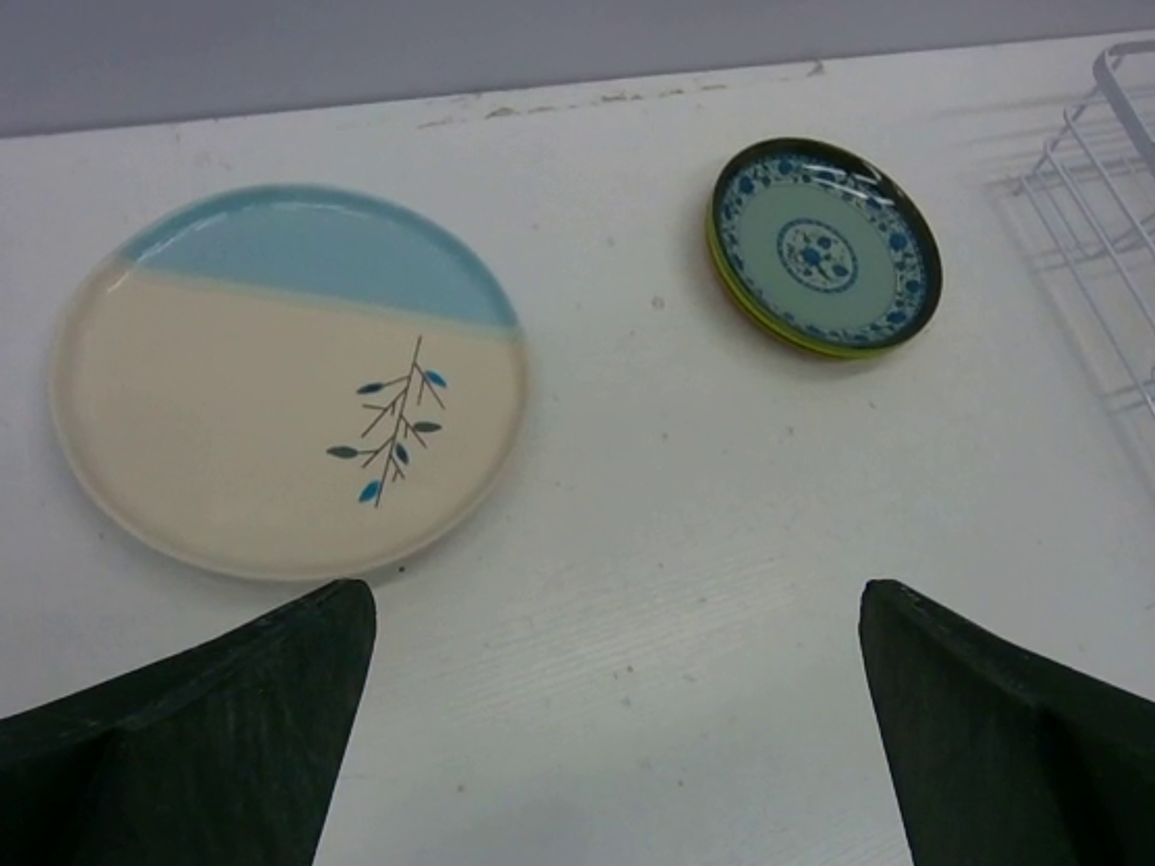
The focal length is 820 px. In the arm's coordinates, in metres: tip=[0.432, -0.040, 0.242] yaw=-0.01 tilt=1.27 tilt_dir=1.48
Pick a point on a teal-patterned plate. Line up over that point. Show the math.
Teal-patterned plate: pixel (825, 248)
Where the gripper would land: (500, 734)
Offset right in the image ≈ 0.175 m
Offset up in the image ≈ 0.284 m
Image right, in the arm's axes = (cos(yaw), sin(yaw)) = (cos(-0.01), sin(-0.01)) = (1.000, -0.010)
Image up, in the arm's axes = (-sin(yaw), cos(yaw)) = (0.010, 1.000)
Move = offset right × image right + offset up × image up = 0.175 × (1.000, -0.010) + 0.284 × (0.010, 1.000) = (0.178, 0.282) m
Goal = tip + move = (0.432, -0.040) + (0.178, 0.282) = (0.610, 0.242) m
Distance to move = √(0.178² + 0.282²) = 0.333 m
Lined up to begin with (within 0.02 m)? 0.333 ≥ 0.02, so no
